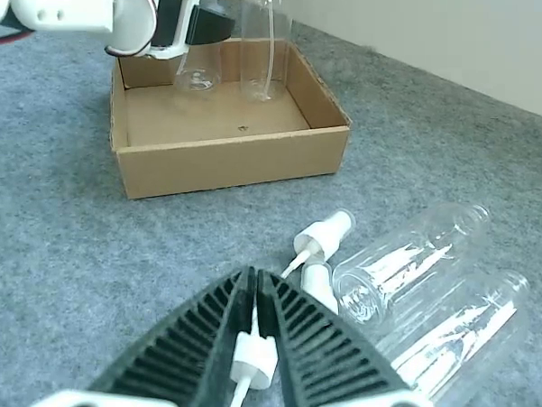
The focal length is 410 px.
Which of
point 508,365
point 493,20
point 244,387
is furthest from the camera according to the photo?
point 493,20

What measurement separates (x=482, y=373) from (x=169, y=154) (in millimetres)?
207

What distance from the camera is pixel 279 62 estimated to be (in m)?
0.353

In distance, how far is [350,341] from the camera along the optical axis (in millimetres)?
94

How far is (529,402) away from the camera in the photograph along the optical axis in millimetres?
194

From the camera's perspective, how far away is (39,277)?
8.88 inches

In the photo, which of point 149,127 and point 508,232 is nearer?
point 508,232

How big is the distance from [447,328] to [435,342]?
1.2cm

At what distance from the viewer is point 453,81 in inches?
16.69

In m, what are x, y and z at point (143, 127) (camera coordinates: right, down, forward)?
(-0.100, -0.060, 0.324)

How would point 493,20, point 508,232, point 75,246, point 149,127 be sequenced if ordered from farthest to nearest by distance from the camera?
point 493,20, point 149,127, point 508,232, point 75,246

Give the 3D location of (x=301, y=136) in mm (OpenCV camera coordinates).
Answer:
(20, -44, 265)

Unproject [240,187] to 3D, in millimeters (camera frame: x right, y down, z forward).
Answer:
(-22, -11, 287)

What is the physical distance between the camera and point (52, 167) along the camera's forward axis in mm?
288

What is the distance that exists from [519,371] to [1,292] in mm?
270

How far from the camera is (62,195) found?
27.0 cm

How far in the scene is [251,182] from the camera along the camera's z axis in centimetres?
28.5

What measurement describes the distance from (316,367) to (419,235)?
7.91 inches

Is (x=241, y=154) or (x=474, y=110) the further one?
(x=474, y=110)

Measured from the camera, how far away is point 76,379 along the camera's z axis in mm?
189

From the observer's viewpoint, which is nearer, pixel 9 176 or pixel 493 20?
pixel 9 176

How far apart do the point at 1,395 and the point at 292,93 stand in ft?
0.980

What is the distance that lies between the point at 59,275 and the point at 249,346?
11.7 cm
